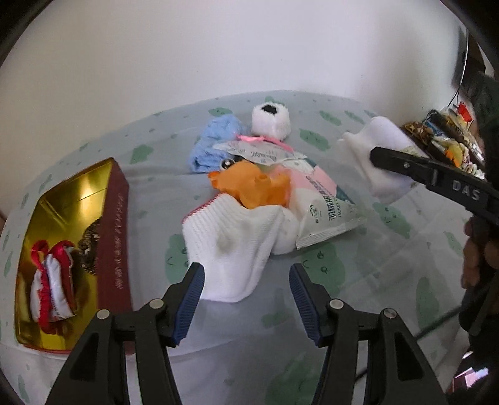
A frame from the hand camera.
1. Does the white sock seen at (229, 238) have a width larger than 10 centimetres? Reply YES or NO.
NO.
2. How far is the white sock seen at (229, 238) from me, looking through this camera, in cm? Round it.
15 centimetres.
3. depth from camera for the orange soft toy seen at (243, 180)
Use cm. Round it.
Somewhere near 18 centimetres.
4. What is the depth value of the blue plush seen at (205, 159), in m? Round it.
I'd say 0.23 metres.
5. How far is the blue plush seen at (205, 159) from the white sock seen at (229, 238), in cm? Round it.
It's about 13 centimetres.
